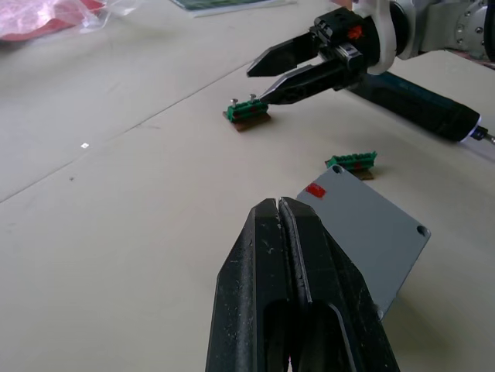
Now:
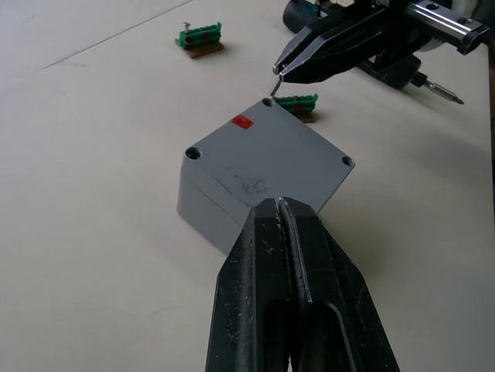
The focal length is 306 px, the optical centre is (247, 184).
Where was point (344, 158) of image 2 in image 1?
[419, 227]
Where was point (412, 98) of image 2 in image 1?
[474, 153]
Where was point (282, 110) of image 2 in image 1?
[351, 176]
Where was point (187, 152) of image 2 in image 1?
hidden
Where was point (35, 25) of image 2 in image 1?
[118, 93]
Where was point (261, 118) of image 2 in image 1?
[333, 186]
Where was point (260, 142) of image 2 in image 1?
[334, 211]
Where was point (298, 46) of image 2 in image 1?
moved
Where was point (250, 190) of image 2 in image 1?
hidden
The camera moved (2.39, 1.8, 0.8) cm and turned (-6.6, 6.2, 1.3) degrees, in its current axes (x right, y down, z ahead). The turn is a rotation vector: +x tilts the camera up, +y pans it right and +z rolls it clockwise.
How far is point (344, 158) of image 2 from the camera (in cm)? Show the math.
Same point in image 1: (419, 227)
Lens distortion: small
Corrected for the turn = (419, 227) rotated by (6.6, -6.2, -1.3) degrees = (377, 187)
Parallax in x = 377 - 344 = 33 px
Pixels from centre = 377 - 247 = 130 px
Depth = (focal length * move right - pixels from centre * move ahead) / parallax = (306 * 2.39 - 130 * 0.8) / 33 = (731.34 - 104) / 33 = 627.34 / 33 = 19.0 cm
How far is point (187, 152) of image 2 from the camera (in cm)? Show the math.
Same point in image 1: hidden, so can't triangulate
Estimated depth: about 15.7 cm
